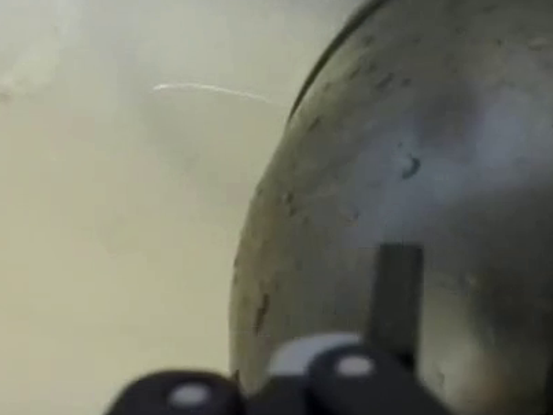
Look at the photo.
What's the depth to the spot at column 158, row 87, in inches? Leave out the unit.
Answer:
12.4
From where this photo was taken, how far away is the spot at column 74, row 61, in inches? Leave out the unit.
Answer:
12.5
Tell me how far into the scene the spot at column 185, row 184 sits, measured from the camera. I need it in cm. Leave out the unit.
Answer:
33.2
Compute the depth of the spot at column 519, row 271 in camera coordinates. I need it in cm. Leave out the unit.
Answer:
17.2
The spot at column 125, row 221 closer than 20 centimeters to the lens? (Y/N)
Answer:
N
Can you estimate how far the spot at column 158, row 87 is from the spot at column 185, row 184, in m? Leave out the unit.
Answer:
0.034
